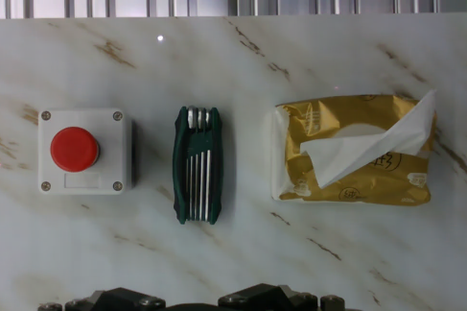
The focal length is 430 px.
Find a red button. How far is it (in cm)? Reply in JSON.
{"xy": [74, 149], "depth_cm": 32.2}
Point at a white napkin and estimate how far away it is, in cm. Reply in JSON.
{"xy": [340, 154], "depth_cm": 34.9}
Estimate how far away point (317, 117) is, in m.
0.376
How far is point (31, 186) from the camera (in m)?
0.416
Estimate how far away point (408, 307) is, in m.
0.425
